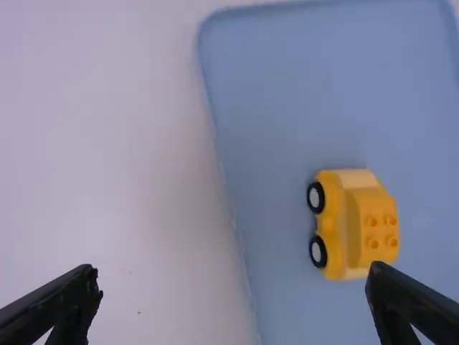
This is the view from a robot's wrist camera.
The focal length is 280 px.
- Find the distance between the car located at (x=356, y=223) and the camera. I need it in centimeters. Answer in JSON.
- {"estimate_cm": 21}
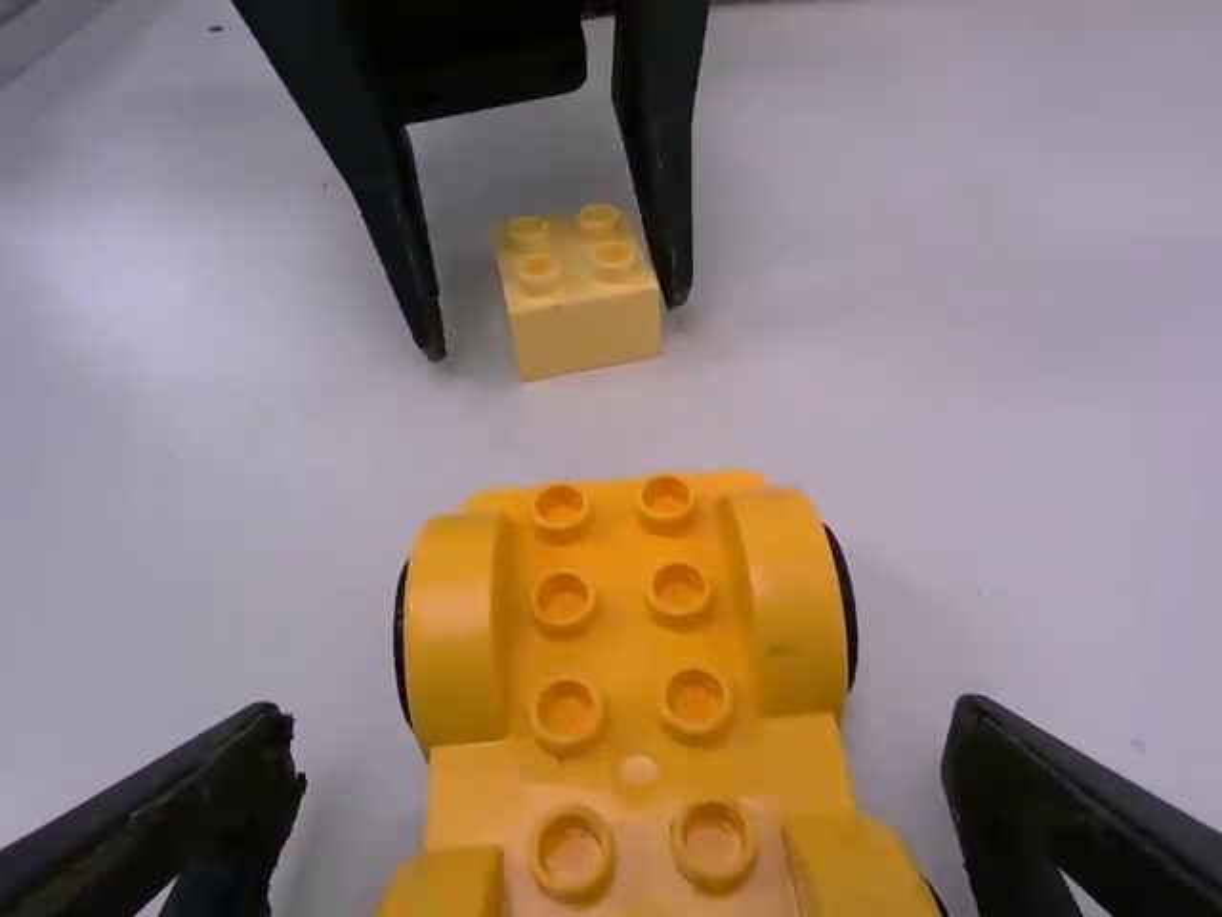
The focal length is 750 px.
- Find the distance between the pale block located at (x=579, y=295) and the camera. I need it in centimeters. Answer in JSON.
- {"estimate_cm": 15}
